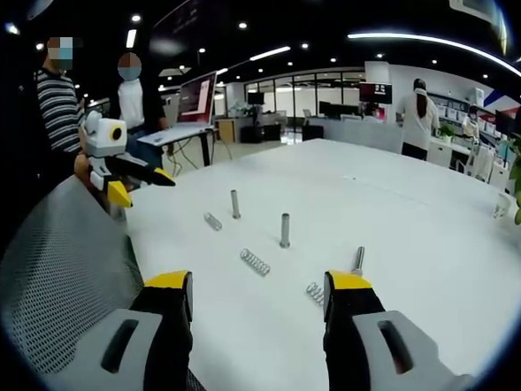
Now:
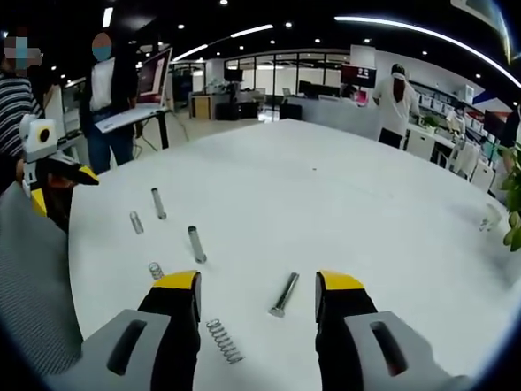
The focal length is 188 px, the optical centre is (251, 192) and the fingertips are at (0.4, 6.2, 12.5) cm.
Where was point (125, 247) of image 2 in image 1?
[205, 241]
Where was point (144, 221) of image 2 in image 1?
[221, 220]
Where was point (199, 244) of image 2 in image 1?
[287, 230]
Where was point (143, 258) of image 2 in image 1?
[229, 248]
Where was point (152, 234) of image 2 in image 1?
[231, 230]
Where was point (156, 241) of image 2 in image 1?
[236, 235]
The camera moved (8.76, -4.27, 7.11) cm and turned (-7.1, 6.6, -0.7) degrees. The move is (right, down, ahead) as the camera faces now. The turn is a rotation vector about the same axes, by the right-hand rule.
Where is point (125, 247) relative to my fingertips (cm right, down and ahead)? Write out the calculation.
Same point in image 1: (205, 241)
Lens distortion: too large to triangulate
Estimated depth ≈ 24.7 cm
Right of the camera ≈ -20.7 cm
Down from the camera ≈ 9.1 cm
From the fingertips = (right, down, depth) - fingertips = (-20.7, 9.1, 24.7) - (0.4, 6.2, 12.5) = (-21.1, 2.9, 12.2) cm
Between the fingers? no
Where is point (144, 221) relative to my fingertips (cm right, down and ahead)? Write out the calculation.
Same point in image 1: (221, 220)
Lens distortion: too large to triangulate
Estimated depth ≈ 30.4 cm
Right of the camera ≈ -19.7 cm
Down from the camera ≈ 5.5 cm
From the fingertips = (right, down, depth) - fingertips = (-19.7, 5.5, 30.4) - (0.4, 6.2, 12.5) = (-20.1, -0.7, 17.9) cm
Between the fingers? no
